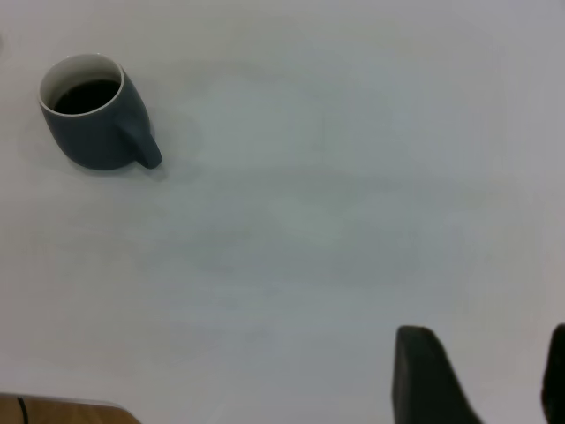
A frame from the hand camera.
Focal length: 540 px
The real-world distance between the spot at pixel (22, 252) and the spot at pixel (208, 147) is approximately 0.218m.
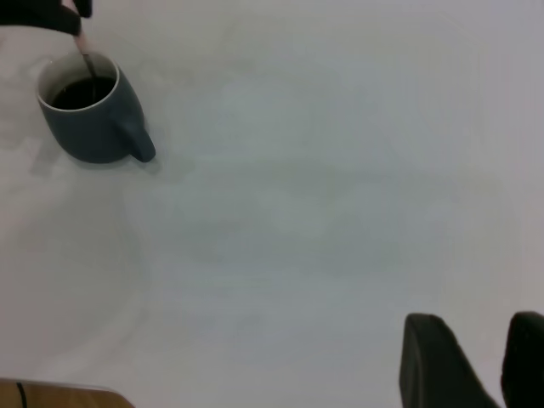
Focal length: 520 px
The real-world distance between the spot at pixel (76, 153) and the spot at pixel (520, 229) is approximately 0.481m.
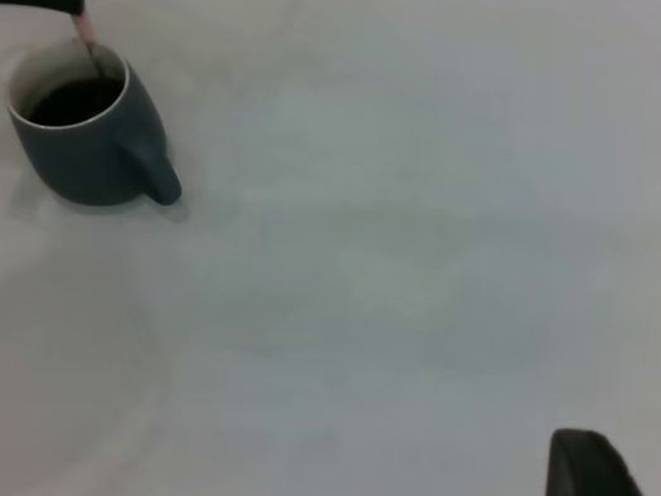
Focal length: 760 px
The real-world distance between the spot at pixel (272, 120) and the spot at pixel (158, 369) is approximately 0.230m.
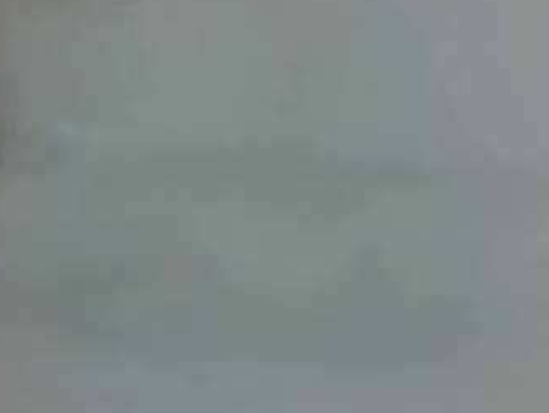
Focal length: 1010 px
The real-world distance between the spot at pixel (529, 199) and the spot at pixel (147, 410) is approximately 0.246m.
